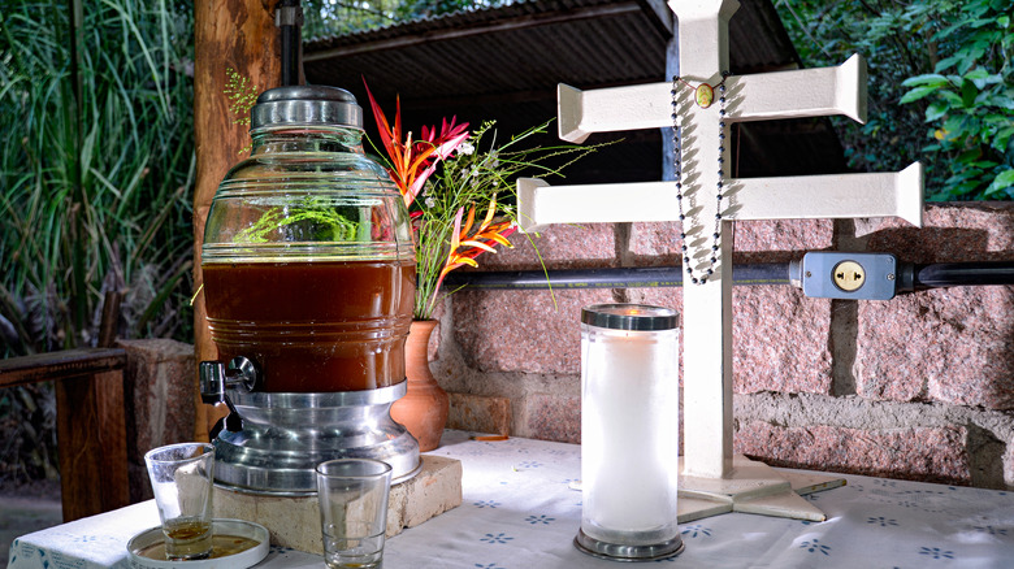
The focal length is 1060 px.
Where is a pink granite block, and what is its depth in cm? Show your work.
Location: (861, 450)
Endpoints: (733, 439), (967, 457)
Span in the image = sqrt((967 - 733)^2 + (457 - 439)^2) = 235 px
Physical span: about 29.0 cm
Distance = focal length * physical span / span in the image = 1060 * 29.0 / 235 = 130.8 cm
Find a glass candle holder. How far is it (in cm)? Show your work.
Location: (629, 431)
Endpoints: (629, 304), (629, 559)
Span in the image = 559 - 304 = 255 px
Physical span: about 24.0 cm
Distance = focal length * physical span / span in the image = 1060 * 24.0 / 255 = 99.8 cm
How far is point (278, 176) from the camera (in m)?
1.097
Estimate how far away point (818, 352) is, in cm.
131.2
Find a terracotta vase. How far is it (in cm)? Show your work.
Location: (421, 391)
Endpoints: (417, 320), (425, 451)
Span in the image = sqrt((425 - 417)^2 + (451 - 320)^2) = 131 px
Physical span: about 17.3 cm
Distance = focal length * physical span / span in the image = 1060 * 17.3 / 131 = 140.0 cm
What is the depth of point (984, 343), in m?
1.235
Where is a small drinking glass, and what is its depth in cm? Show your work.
Location: (183, 498)
Endpoints: (178, 444), (189, 559)
Span in the image = sqrt((189 - 178)^2 + (559 - 444)^2) = 116 px
Physical span: about 10.6 cm
Distance = focal length * physical span / span in the image = 1060 * 10.6 / 116 = 96.9 cm
